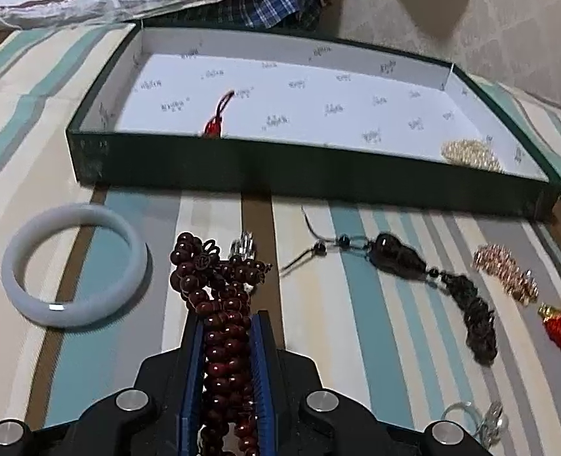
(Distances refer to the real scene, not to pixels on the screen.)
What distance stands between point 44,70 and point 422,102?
360mm

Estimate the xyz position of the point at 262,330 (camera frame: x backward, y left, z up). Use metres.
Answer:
(-0.105, 0.004, -0.027)

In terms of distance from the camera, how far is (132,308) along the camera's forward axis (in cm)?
15.9

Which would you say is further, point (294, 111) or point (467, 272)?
point (294, 111)

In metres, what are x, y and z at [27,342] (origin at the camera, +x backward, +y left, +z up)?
(-0.135, 0.100, -0.047)

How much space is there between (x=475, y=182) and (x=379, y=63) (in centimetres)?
20.7

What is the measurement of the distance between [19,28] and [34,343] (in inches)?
21.93

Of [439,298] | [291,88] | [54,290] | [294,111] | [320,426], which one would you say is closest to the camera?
[320,426]

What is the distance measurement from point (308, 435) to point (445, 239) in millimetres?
184

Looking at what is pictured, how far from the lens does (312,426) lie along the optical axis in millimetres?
72

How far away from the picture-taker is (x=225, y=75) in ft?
1.09

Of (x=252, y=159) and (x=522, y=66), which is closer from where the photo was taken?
(x=252, y=159)

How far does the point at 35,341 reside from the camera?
0.14 metres

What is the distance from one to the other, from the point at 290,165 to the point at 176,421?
0.525 ft

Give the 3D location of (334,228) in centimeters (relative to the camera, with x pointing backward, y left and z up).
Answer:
(-21.7, -2.9, 0.0)

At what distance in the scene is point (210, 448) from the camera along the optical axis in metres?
0.09

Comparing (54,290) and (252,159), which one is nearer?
(54,290)

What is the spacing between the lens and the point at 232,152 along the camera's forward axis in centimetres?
20.1

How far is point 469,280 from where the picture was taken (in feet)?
0.64

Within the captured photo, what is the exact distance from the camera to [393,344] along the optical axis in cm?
17.0

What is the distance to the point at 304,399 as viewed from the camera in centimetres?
7.7

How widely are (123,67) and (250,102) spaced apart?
10.7 cm

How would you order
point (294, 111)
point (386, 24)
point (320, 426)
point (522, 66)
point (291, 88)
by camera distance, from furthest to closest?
point (386, 24) → point (522, 66) → point (291, 88) → point (294, 111) → point (320, 426)
